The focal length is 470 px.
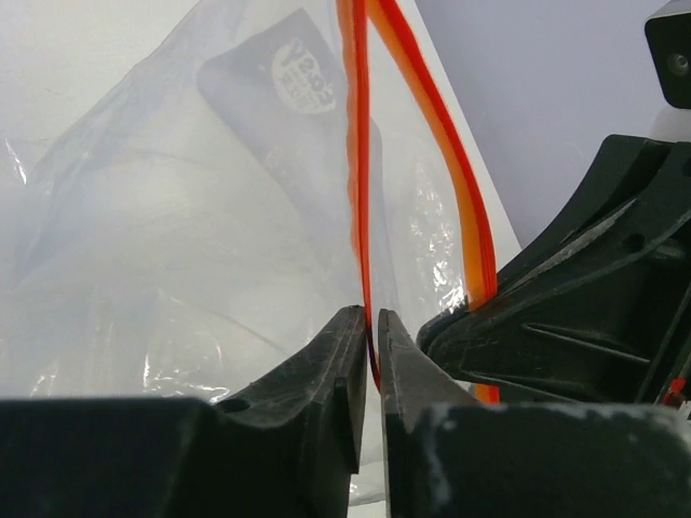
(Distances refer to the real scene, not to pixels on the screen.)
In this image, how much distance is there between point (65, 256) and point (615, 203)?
28.9 centimetres

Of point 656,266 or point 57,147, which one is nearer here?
point 656,266

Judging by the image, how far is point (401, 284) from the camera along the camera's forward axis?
429 millimetres

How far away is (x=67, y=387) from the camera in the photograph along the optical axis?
269 millimetres

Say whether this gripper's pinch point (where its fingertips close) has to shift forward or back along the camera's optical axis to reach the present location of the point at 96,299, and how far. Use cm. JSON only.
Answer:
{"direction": "forward", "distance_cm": 14.1}

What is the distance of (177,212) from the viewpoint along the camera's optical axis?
0.34 metres

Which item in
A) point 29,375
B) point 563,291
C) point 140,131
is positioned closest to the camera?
point 563,291

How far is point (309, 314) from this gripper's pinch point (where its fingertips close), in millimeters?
254

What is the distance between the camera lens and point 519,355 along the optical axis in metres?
0.16

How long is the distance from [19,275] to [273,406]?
0.26 metres

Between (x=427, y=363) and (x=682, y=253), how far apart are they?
11.4 cm

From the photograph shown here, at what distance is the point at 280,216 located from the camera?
0.40 metres

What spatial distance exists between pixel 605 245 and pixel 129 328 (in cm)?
26.9

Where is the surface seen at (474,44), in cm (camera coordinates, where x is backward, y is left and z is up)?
(-66.8, -18.8, 31.2)

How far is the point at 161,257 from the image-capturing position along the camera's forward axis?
323mm

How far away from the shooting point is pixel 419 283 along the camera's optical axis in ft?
1.43

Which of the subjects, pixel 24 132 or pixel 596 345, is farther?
pixel 24 132

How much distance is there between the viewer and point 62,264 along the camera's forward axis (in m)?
0.28

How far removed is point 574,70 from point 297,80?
401 millimetres

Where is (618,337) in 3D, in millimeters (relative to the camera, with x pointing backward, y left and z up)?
(-162, -100, -29)

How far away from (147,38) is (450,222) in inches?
11.89

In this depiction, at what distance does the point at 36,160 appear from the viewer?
28.7 cm

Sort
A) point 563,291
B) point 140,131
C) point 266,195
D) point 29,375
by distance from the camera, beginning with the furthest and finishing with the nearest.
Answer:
point 266,195 > point 140,131 > point 29,375 > point 563,291

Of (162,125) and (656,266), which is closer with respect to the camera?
(656,266)

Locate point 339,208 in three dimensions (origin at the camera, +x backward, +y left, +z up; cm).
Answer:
(-43.0, 0.5, 4.6)

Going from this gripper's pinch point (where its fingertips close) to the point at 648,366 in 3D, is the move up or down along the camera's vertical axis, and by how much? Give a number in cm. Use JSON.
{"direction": "down", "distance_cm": 2.0}

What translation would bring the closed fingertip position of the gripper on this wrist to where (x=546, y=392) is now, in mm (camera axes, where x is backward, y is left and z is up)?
(-17, -66, -31)
